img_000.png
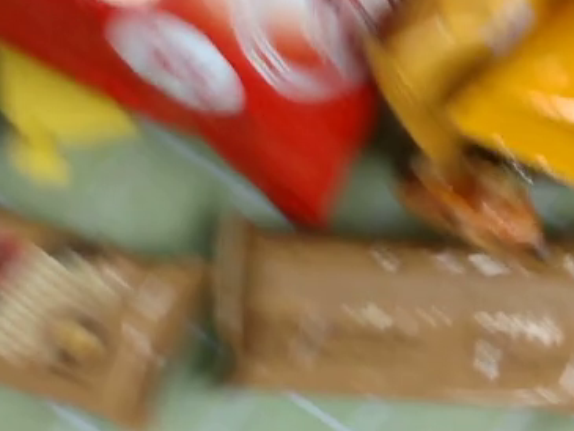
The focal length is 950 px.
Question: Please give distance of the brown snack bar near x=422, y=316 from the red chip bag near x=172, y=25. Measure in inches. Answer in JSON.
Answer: {"estimate_in": 4.8}

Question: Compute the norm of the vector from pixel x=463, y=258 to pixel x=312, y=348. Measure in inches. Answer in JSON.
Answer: {"estimate_in": 2.0}

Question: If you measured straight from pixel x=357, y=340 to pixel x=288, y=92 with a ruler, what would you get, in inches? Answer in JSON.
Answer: {"estimate_in": 3.5}

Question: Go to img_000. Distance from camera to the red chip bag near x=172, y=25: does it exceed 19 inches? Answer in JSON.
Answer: {"estimate": false}

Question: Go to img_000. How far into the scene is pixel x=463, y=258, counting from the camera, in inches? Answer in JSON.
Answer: {"estimate_in": 11.4}

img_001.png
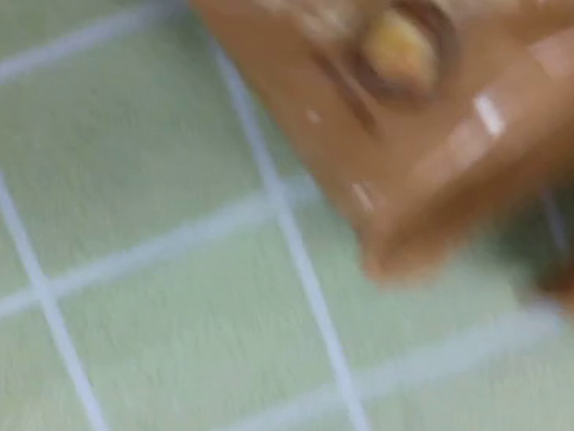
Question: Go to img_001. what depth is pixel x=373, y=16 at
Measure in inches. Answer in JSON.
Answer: {"estimate_in": 6.3}

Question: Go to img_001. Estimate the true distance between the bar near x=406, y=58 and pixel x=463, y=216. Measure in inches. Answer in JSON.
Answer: {"estimate_in": 1.1}

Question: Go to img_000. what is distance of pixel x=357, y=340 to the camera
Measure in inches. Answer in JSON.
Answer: {"estimate_in": 11.3}

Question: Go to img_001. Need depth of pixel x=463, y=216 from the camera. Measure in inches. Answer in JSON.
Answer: {"estimate_in": 6.6}

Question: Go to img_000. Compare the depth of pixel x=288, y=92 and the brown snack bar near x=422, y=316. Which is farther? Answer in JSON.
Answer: {"estimate": "brown snack bar near x=422, y=316"}

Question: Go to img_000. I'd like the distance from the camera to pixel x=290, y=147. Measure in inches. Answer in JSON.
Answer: {"estimate_in": 9.8}

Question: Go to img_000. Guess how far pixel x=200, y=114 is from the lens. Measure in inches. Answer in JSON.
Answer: {"estimate_in": 9.3}

